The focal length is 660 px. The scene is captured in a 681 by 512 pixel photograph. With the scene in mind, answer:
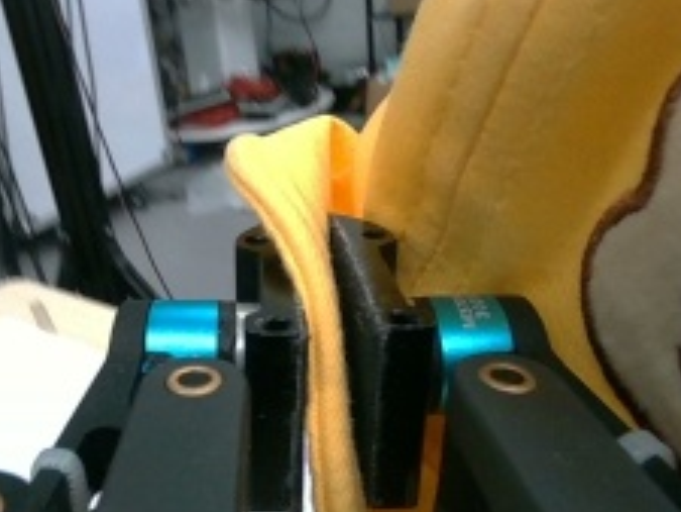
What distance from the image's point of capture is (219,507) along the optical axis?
0.172 feet

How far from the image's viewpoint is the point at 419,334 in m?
0.08

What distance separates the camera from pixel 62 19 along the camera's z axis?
3.799 ft

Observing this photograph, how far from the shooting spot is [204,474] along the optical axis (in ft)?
0.18

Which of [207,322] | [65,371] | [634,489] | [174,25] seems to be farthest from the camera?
[174,25]

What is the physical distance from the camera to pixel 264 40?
3.34 m

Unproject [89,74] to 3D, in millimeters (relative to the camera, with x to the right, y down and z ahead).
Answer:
(-823, -597, 2058)

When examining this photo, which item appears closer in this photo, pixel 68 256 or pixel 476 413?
pixel 476 413

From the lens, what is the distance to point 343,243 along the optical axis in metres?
0.11

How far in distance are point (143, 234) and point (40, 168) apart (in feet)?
1.43

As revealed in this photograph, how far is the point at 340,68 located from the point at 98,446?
3401mm

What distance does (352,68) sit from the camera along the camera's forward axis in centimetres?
329.9

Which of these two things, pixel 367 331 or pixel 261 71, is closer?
pixel 367 331

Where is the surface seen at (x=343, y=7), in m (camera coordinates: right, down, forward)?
(0.006, -1.206, 3.218)

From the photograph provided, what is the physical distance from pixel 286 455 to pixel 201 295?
5.769ft

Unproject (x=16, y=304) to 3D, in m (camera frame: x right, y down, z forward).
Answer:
(-0.306, 0.046, 0.585)

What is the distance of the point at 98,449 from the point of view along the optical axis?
68 mm

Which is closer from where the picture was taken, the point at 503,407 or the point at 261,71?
the point at 503,407

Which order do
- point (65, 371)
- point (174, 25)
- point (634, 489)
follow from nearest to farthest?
point (634, 489)
point (65, 371)
point (174, 25)

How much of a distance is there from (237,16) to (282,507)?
3.03m

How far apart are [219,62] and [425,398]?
2947mm

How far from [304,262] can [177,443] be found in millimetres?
42

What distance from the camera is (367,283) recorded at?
9.3cm
